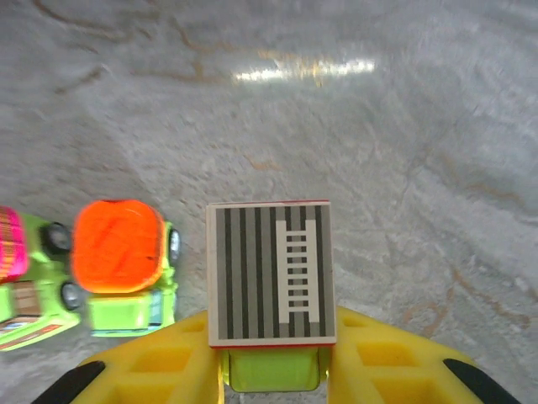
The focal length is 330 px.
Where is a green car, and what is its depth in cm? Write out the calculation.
Position in the image: (39, 298)
Endpoints: (40, 218), (40, 339)
Size in the image = 339 - 218 = 121 px
True size ≈ 4.5 cm
Distance from the camera = focal length · true size / size in the image = 330 · 4.5 / 121 = 12.3 cm
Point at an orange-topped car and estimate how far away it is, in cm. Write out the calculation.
Position in the image: (126, 247)
Endpoints: (126, 199), (126, 336)
Size in the image = 336 - 199 = 137 px
True size ≈ 4.4 cm
Distance from the camera = focal length · true size / size in the image = 330 · 4.4 / 137 = 10.6 cm
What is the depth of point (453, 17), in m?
0.15
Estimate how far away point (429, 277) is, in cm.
13.1
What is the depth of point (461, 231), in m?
0.13
